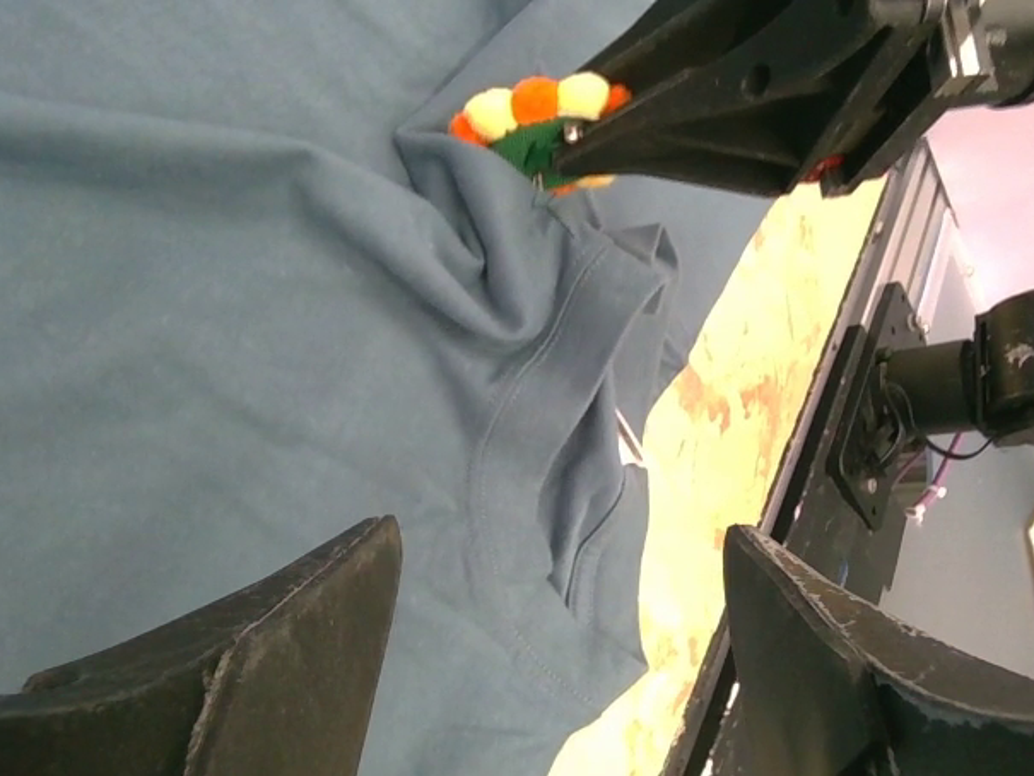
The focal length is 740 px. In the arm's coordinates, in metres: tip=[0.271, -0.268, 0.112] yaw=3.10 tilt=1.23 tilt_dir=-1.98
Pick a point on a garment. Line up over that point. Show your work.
Garment: at (248, 325)
Where the gripper would land: (329, 551)
Gap right in the image ~ -0.033 m
Gap up in the image ~ 0.061 m
Image right, in the arm's axes = (cos(yaw), sin(yaw)) = (cos(3.10), sin(3.10)) = (-0.999, 0.042)
Image up, in the arm's axes = (-sin(yaw), cos(yaw)) = (-0.042, -0.999)
Move = gap right * image right + gap up * image up = -0.033 * (-0.999, 0.042) + 0.061 * (-0.042, -0.999) = (0.030, -0.062) m
Goal = tip + move = (0.271, -0.268) + (0.030, -0.062) = (0.301, -0.330) m
Distance to move = sqrt(0.030**2 + (-0.062)**2) = 0.069 m
Already lined up (within 0.02 m)? 0.069 >= 0.02, so no
